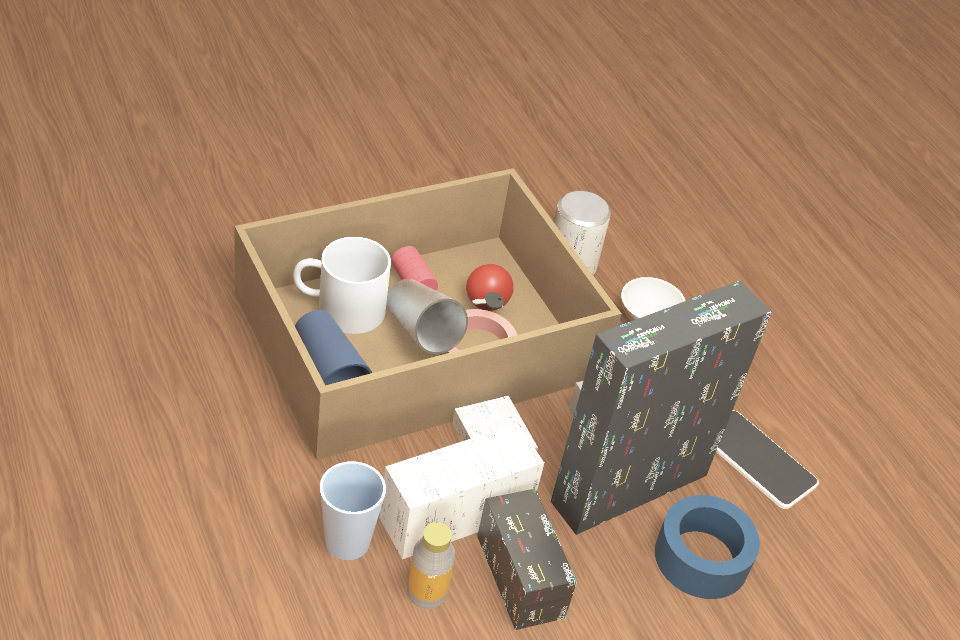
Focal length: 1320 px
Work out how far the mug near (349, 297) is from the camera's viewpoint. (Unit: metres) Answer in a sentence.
The depth is 1.67 m.
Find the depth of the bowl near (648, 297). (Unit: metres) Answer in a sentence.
It's roughly 1.83 m from the lens.
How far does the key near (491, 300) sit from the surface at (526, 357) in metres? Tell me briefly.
Just about 0.14 m.
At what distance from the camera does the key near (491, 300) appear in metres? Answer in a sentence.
It's about 1.73 m away.
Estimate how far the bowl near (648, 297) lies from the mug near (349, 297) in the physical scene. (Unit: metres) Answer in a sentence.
The distance is about 0.43 m.
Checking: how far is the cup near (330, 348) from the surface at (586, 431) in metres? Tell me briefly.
roughly 0.35 m
